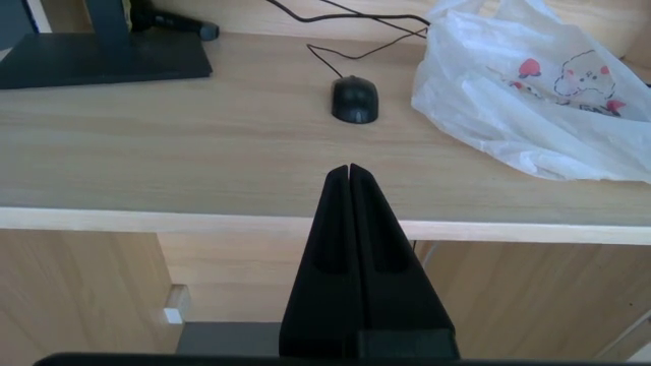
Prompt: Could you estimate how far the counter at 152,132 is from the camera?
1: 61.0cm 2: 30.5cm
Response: 2

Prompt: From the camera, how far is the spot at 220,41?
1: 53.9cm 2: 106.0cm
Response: 1

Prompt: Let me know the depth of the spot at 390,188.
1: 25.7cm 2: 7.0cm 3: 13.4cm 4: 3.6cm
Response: 1

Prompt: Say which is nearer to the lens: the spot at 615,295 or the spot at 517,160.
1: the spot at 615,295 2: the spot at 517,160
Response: 2

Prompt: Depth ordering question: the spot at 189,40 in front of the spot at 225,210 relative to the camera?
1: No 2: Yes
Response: 1

